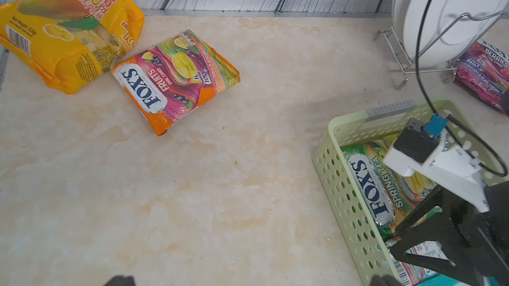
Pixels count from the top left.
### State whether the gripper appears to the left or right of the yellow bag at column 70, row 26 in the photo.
right

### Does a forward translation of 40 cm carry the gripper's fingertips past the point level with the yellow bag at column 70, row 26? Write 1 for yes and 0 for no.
1

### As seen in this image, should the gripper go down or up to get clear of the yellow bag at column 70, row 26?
down

